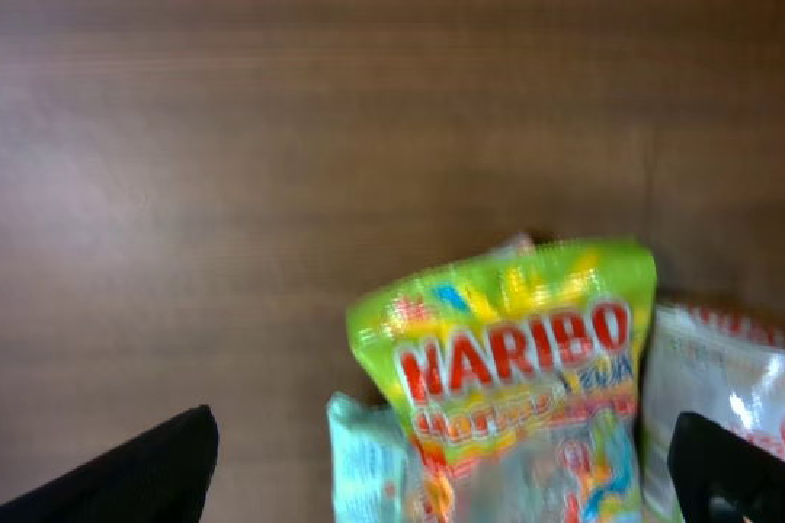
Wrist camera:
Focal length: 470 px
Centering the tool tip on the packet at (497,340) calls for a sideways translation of 0.023 m right.
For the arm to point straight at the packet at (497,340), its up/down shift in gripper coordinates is 0.043 m down.
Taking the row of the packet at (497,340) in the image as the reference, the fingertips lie below it.
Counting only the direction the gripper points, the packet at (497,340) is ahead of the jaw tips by 0.097 m.
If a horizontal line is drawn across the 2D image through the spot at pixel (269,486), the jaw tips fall above it.
